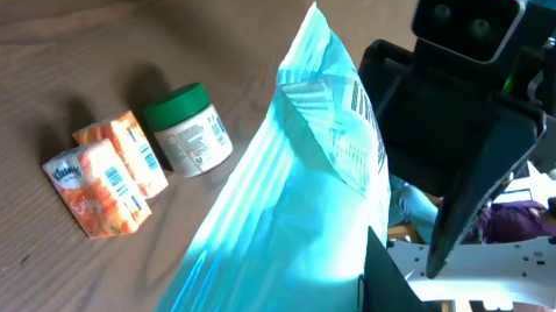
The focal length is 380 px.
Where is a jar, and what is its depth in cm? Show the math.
Location: (183, 119)
Opposite edges: (169, 93), (207, 169)
Size in pixels = sqrt((207 - 169)^2 + (169 - 93)^2) = 85 px
Actual size: about 8.6 cm
Distance from the camera = focal length * actual size / size in pixels = 380 * 8.6 / 85 = 38.4 cm
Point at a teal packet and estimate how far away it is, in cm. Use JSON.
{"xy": [273, 228], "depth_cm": 6.8}
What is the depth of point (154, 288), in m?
0.357
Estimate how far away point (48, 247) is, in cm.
28.3
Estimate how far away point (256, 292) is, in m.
0.061
